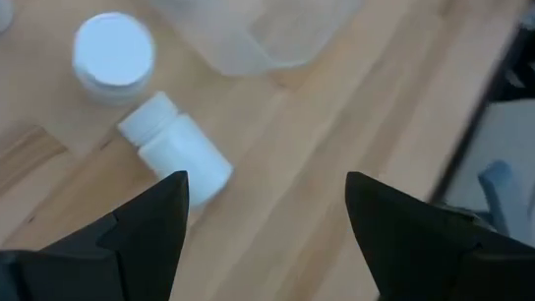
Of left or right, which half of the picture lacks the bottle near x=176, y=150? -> right
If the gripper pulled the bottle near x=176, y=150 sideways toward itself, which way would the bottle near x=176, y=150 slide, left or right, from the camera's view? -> right
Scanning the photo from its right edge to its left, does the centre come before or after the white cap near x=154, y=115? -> before
